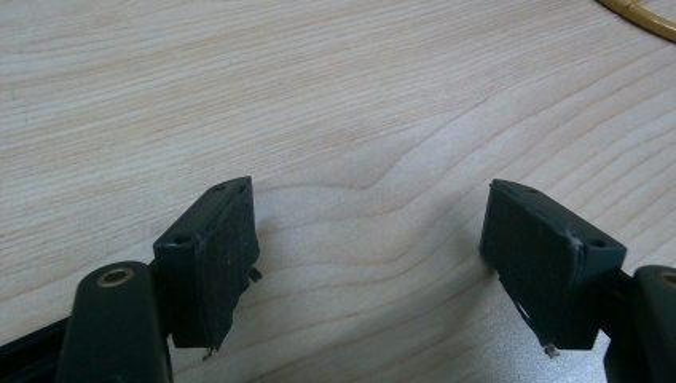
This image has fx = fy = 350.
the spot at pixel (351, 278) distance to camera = 10.9 centimetres
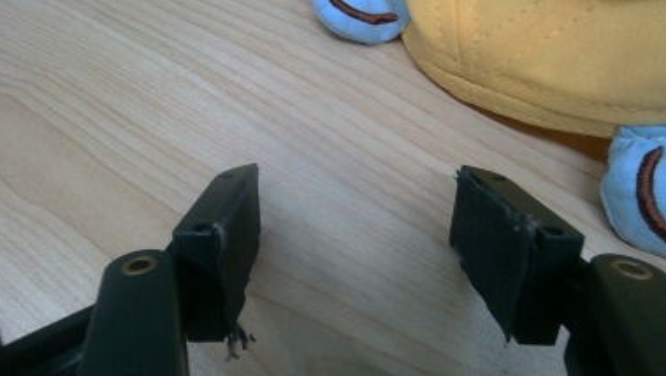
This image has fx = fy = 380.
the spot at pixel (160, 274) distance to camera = 6.1 centimetres
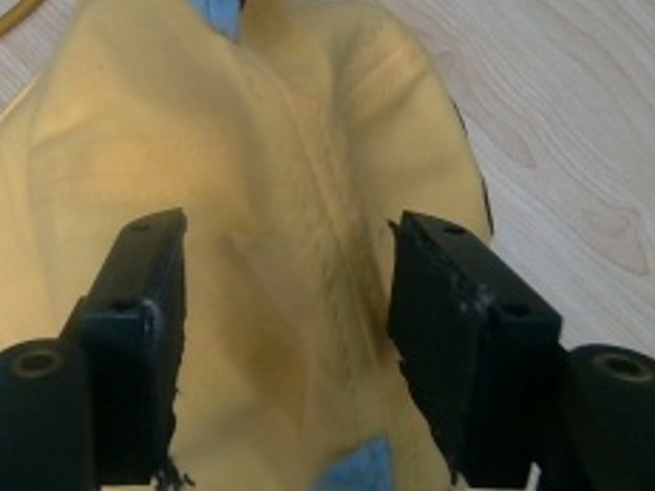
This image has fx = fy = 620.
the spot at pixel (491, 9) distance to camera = 27.6 centimetres
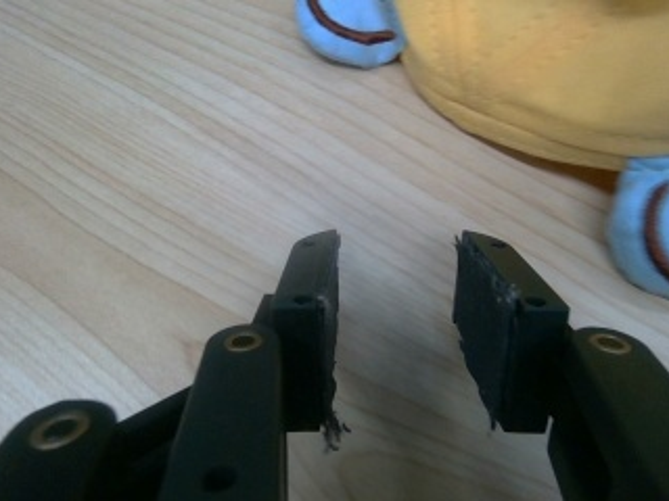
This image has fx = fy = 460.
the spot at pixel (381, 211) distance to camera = 12.8 centimetres
